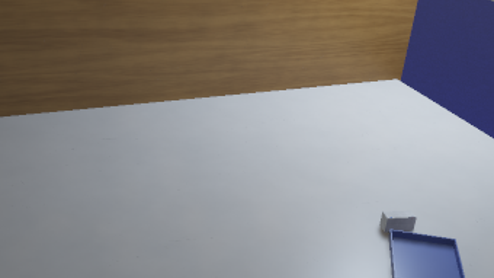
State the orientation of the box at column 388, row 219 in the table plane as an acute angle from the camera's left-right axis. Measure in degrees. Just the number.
13
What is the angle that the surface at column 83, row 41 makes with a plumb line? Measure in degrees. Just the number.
0
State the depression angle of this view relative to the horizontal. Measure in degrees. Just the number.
26
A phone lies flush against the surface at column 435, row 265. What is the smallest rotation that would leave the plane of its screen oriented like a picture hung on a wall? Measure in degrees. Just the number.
90
